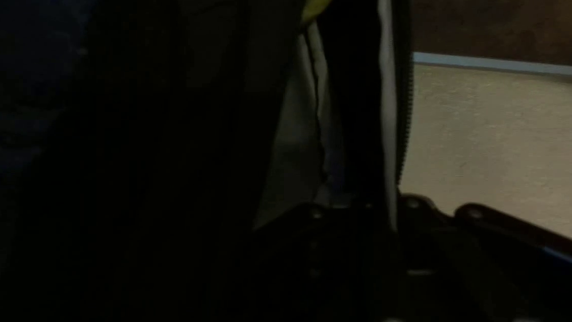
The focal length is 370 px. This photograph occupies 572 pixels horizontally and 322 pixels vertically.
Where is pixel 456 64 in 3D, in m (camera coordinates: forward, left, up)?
(0.321, -0.150, 0.085)

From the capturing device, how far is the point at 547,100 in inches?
11.92

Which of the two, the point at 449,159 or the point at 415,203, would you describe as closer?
the point at 415,203

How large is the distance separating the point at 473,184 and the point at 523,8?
14.9cm

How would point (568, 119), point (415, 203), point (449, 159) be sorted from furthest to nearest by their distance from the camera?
point (568, 119)
point (449, 159)
point (415, 203)

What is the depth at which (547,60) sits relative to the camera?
306 mm

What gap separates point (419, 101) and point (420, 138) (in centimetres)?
4.0

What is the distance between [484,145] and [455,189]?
49mm

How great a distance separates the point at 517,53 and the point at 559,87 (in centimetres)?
5.3

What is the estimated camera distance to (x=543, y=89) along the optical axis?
1.025 ft

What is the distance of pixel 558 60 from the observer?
0.304m

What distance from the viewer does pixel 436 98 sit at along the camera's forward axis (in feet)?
1.001

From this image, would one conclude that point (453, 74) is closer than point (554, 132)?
No

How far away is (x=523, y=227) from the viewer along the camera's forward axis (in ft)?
0.361

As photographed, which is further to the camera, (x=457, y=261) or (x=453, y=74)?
(x=453, y=74)

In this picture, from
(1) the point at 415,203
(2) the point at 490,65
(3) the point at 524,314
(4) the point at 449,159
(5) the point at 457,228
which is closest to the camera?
(3) the point at 524,314

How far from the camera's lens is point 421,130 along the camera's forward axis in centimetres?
28.2

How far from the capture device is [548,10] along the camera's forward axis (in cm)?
27.9

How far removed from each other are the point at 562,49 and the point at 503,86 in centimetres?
5.1

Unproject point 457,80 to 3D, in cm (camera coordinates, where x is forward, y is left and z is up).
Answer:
(32.0, -15.0, 7.1)

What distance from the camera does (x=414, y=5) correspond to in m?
0.288

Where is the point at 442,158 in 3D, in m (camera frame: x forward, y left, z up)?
(0.262, -0.112, 0.002)

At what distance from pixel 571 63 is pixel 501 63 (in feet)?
0.184
